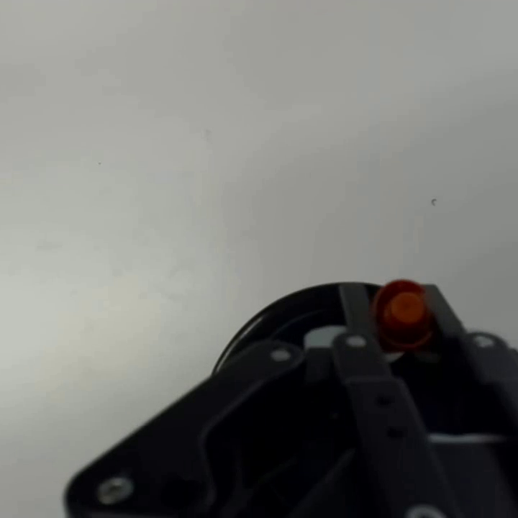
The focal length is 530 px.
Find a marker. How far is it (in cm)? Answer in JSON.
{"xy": [404, 317], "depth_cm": 14.3}
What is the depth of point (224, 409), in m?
0.101
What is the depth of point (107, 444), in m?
0.264
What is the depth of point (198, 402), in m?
0.103
